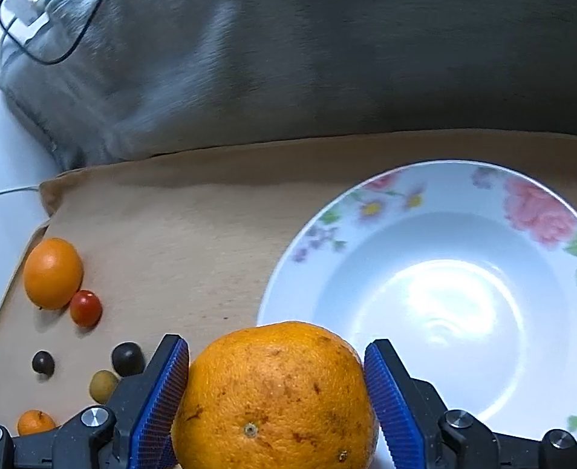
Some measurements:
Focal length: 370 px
Question: Between the grey blanket at (361, 20) and the white floral plate at (542, 207), what's the distance in centimeters?
Answer: Just about 13.1 centimetres.

Question: Tell me how far into the scene the grey blanket at (361, 20) sits, measured from the camera. Report lengths in centimeters.
Answer: The grey blanket at (361, 20) sits about 16.8 centimetres away.

Question: closer one? the white floral plate at (542, 207) / the red tomato at (86, 307)
Answer: That's the white floral plate.

Question: I need to know which is nearer the camera, the surface at (187, 33) or the surface at (543, 196).
Answer: The surface at (543, 196), it seems.

Question: what depth is the surface at (98, 106) at
Report lengths in centimeters.
Answer: Around 31.2 centimetres.

Question: As seen in the photo, which lies farther from the camera: the surface at (83, 174) or the surface at (129, 231)?
Answer: It's the surface at (83, 174).

